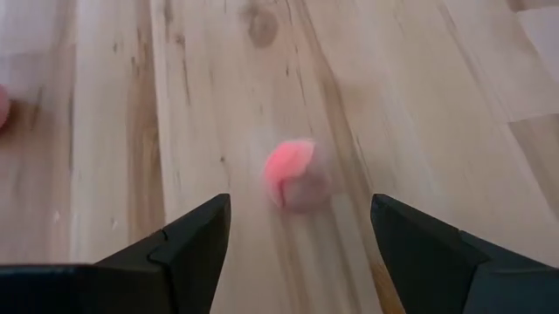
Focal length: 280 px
I'm wondering how far the point at (222, 23) is from the point at (535, 132). I need it in centimetres. A rough figure will do. -> 18cm.
Guess how far the point at (525, 180) is from the lens. I need it in centimetres. A rough figure will do. -> 14cm.
Depth estimate for the point at (222, 23), please. I need it in centimetres. A rough figure will do. -> 17cm.
Tell me how far into the scene the point at (418, 204) sits, measured from the camera. I need it in centimetres. A rough figure will do. -> 13cm.
